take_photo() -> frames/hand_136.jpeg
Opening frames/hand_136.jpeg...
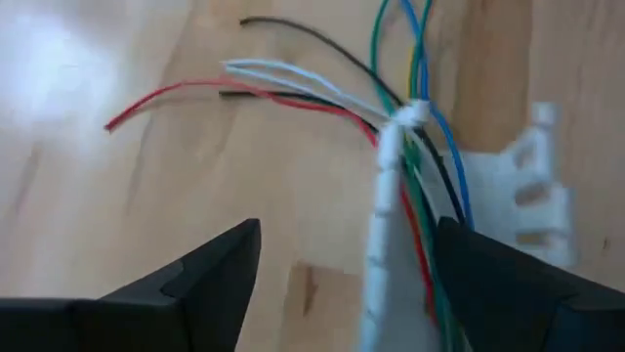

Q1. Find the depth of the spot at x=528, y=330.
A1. 2.5 inches.

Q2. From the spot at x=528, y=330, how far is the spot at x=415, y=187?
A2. 2.8 inches.

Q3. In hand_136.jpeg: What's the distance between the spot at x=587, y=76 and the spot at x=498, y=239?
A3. 3.2 inches.

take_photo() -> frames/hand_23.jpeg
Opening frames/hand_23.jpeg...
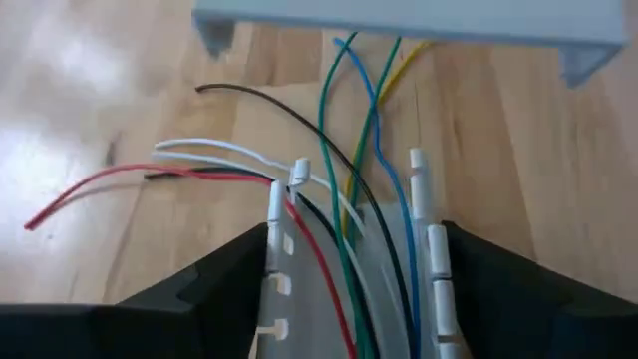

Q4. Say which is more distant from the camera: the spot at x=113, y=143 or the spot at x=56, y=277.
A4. The spot at x=113, y=143.

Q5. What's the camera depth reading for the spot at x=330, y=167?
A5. 5.8 inches.

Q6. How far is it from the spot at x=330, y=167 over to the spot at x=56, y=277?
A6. 5.4 inches.

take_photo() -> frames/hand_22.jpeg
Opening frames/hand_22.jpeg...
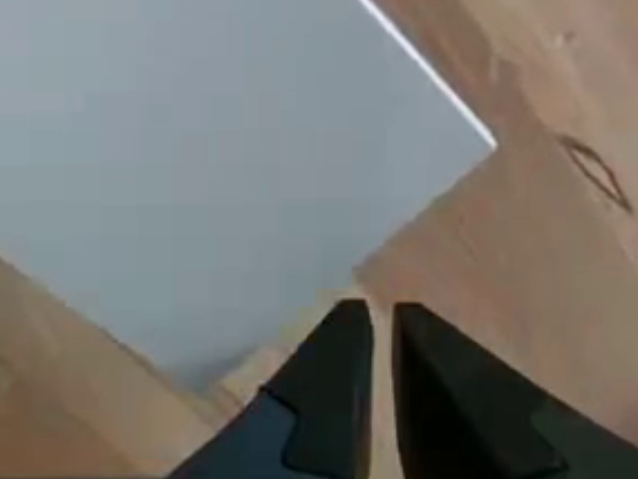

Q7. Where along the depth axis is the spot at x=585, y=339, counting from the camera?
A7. 6.0 inches.

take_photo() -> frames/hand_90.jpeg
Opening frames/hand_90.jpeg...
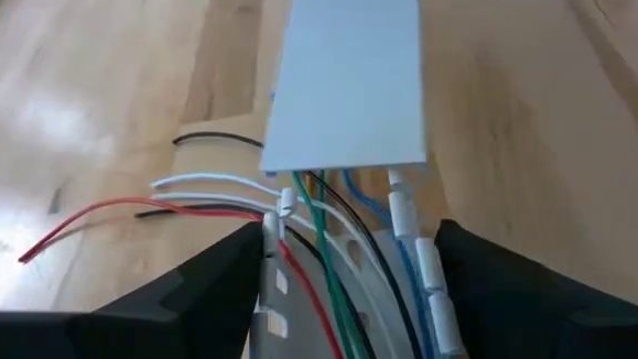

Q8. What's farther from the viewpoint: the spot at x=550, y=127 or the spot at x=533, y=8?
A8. The spot at x=533, y=8.

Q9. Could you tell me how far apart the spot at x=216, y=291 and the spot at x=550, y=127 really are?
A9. 5.9 inches.

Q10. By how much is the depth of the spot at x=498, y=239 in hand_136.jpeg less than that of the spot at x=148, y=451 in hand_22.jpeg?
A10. 1.2 inches.

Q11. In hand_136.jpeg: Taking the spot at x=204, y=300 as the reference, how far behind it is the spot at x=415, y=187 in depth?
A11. 2.5 inches.

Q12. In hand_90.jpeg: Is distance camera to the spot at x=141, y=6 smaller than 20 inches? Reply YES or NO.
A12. YES.

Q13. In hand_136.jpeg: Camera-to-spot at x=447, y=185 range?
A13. 5.0 inches.

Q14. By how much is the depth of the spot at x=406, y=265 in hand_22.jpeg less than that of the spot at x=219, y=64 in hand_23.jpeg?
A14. 2.0 inches.

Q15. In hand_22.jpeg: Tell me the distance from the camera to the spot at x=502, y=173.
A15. 5.2 inches.

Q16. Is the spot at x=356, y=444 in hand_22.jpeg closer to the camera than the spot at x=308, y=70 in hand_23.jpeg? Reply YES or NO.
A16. YES.

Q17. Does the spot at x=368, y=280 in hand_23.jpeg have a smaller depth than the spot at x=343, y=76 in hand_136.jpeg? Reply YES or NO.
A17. YES.

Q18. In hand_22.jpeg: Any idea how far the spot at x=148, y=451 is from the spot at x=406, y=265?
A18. 2.6 inches.

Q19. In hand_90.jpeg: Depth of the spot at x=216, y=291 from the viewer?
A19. 2.7 inches.

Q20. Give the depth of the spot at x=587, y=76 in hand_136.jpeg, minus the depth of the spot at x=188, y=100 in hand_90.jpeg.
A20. -3.0 inches.

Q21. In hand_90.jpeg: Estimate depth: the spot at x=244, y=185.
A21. 6.7 inches.

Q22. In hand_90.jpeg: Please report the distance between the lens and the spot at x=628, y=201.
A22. 5.1 inches.

